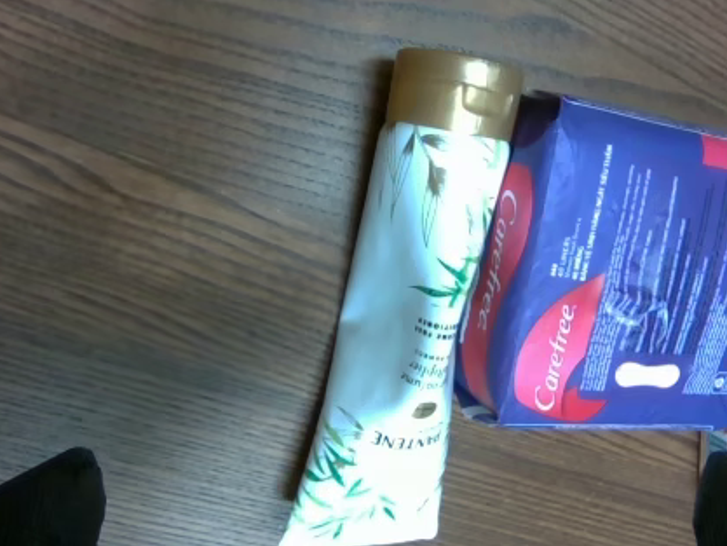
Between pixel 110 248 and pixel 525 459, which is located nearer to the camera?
pixel 110 248

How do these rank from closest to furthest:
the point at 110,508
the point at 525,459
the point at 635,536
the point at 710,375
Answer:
1. the point at 710,375
2. the point at 110,508
3. the point at 525,459
4. the point at 635,536

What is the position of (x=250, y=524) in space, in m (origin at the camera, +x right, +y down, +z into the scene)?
(-0.051, 0.113, 0.255)

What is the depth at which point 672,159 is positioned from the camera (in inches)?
7.82

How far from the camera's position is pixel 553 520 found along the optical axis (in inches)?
11.33

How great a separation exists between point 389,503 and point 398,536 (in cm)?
2.3

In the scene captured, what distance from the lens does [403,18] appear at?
22.7 centimetres

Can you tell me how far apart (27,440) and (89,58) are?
0.492 ft

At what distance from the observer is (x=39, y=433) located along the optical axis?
231 mm

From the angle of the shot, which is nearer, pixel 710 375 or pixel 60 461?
pixel 60 461

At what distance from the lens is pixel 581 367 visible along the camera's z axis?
0.678 ft

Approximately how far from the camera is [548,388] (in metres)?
0.21

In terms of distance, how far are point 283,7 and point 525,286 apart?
0.455 ft

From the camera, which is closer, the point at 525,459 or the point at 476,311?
the point at 476,311

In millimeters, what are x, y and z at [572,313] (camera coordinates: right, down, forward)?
(76, 15, 201)

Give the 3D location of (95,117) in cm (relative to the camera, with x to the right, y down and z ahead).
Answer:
(-9.8, -5.7, 21.3)

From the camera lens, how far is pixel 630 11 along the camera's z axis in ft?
0.80

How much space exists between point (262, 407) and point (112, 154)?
118 millimetres

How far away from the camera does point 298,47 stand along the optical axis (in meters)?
0.22

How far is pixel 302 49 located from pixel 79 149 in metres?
0.09

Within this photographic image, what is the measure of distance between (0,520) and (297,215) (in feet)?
0.56

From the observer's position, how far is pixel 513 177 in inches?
7.85

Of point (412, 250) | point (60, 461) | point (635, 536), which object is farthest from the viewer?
point (635, 536)
